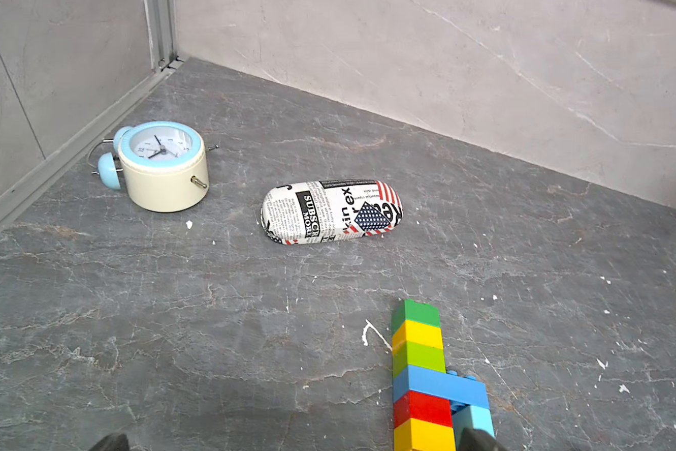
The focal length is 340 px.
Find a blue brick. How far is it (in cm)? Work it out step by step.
Location: (462, 392)
Edges: (394, 382), (486, 394)
Size in pixels = √((486 - 394)² + (394 - 382)²) = 93 px
True size ≈ 6.9 cm
Distance from the camera = focal length × true size / size in pixels = 340 × 6.9 / 93 = 25.2 cm
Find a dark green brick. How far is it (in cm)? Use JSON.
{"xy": [412, 311], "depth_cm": 29.6}
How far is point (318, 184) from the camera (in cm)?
36.2
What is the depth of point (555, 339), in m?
0.345
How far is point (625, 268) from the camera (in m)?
0.432
